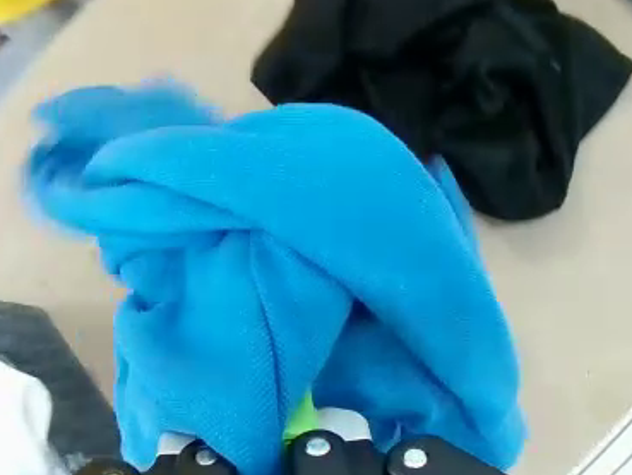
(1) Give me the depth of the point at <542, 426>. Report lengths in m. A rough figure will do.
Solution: 0.46 m from the camera.
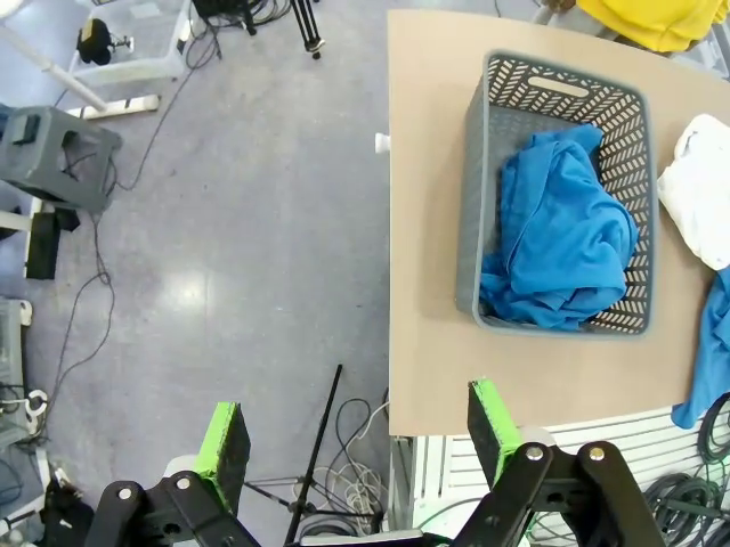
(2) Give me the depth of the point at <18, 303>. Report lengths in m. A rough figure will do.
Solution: 1.27 m from the camera.
